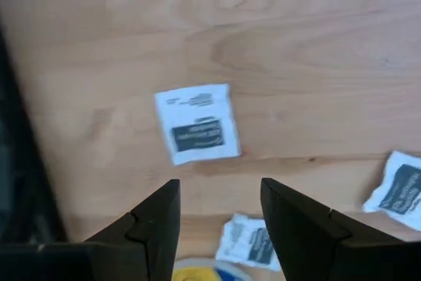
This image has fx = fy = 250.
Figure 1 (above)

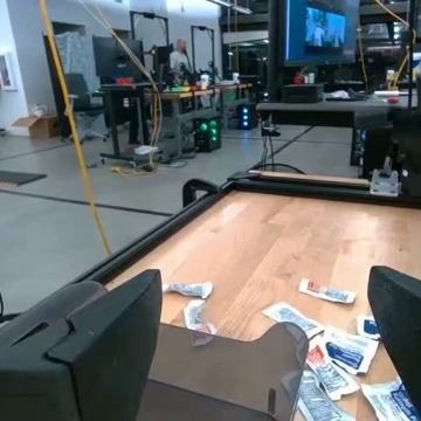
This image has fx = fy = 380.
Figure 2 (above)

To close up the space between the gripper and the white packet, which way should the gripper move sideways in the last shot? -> Right.
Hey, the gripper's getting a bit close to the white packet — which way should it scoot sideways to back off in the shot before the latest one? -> Left.
